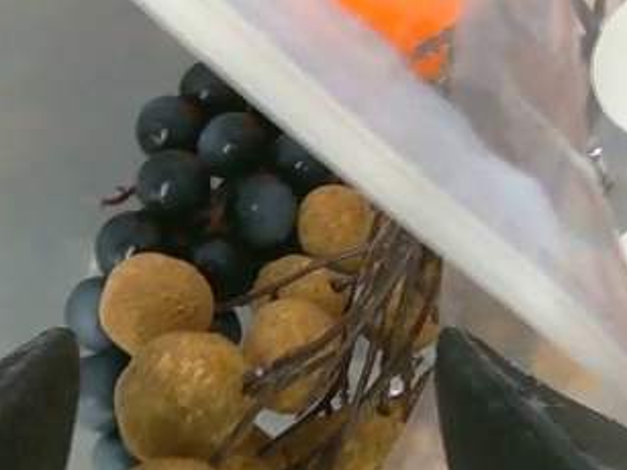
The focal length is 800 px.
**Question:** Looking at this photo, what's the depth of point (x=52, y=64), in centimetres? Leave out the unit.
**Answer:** 28.5

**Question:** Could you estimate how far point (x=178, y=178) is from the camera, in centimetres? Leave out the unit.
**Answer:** 20.4

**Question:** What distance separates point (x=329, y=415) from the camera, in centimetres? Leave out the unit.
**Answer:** 17.4

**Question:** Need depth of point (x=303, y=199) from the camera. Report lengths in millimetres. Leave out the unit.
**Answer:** 207

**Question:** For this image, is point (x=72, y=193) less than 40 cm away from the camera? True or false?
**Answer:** True

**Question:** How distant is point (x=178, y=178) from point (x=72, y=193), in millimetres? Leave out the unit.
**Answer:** 98

